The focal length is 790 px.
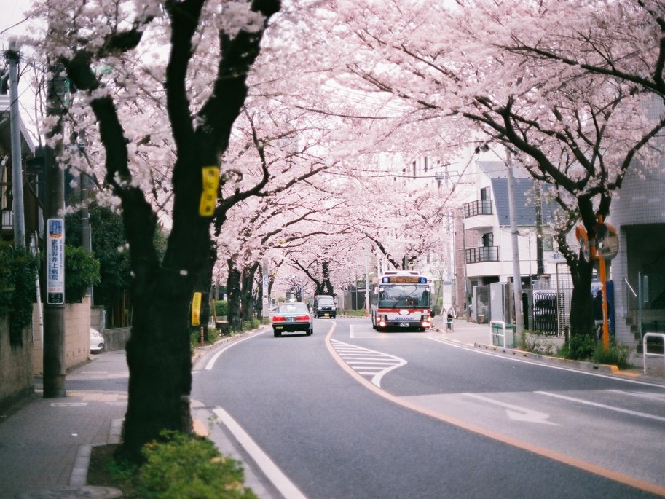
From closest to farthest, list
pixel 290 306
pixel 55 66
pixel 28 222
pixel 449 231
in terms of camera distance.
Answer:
pixel 55 66 < pixel 28 222 < pixel 290 306 < pixel 449 231

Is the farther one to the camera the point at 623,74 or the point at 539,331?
the point at 539,331

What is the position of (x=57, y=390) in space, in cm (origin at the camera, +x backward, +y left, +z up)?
(-1472, 515, -264)

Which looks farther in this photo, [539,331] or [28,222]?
[539,331]

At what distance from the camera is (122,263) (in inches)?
1308

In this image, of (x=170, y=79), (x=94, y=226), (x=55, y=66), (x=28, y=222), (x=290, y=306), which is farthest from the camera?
(x=290, y=306)

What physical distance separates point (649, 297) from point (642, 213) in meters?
3.11

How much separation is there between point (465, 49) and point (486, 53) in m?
0.40

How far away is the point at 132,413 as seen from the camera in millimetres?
7806

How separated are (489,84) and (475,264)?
4229cm

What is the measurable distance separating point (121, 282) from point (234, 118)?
2641 centimetres

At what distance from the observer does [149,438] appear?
7706mm

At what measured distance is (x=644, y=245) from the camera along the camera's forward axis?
28.7m

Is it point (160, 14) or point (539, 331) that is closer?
point (160, 14)

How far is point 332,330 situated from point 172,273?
121 ft

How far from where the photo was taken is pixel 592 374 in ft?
61.3

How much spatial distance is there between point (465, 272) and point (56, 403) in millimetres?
48202

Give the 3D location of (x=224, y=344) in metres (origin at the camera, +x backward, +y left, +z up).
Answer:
(-33.42, 4.57, -4.01)

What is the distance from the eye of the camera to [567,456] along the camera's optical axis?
8.91m

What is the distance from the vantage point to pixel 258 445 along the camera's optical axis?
9.94 meters

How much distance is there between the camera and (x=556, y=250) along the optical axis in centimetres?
3490

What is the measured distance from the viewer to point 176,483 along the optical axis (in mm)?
5414

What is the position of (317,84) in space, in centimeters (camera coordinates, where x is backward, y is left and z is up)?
(-1833, 34, 384)
